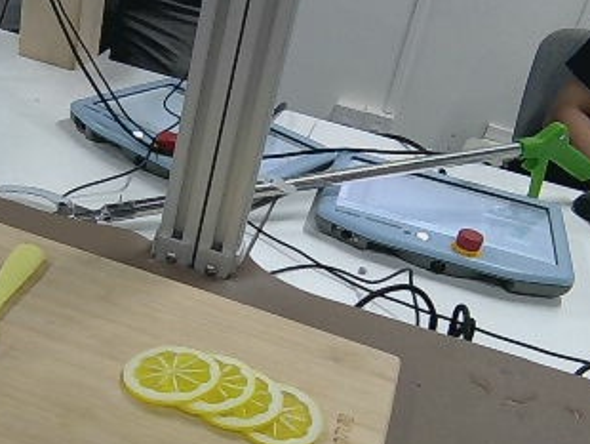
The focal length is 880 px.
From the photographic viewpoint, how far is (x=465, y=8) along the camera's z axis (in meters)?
2.46

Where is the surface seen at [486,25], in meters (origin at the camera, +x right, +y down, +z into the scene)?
(0.517, -0.532, 2.466)

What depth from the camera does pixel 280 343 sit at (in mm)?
600

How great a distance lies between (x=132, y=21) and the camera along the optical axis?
1.57 meters

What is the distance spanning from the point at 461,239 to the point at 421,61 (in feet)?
5.33

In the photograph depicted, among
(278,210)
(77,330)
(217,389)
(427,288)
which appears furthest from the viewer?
(278,210)

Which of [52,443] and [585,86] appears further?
[585,86]

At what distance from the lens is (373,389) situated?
581mm

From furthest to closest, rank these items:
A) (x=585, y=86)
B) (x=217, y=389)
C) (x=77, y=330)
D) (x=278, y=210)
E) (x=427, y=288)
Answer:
(x=585, y=86) > (x=278, y=210) > (x=427, y=288) > (x=77, y=330) > (x=217, y=389)

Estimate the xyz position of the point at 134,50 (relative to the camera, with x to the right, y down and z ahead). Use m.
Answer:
(-0.289, -0.307, 1.574)

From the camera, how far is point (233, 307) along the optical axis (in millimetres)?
624

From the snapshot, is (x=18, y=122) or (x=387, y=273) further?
(x=18, y=122)

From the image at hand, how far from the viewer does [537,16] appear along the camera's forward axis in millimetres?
2436

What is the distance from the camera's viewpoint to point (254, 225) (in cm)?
98.9

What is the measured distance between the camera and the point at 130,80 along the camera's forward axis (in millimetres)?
1335

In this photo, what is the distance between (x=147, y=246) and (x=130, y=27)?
0.97 m

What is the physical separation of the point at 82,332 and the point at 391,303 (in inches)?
15.51

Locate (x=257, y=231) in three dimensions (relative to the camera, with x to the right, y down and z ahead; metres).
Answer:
(-0.042, 0.011, 0.986)

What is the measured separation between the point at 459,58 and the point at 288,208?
1.59m

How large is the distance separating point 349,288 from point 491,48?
5.672ft

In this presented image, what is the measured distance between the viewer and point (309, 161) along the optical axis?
3.681 ft

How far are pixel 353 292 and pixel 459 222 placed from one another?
21.7 cm

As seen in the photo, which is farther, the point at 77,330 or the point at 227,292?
the point at 227,292
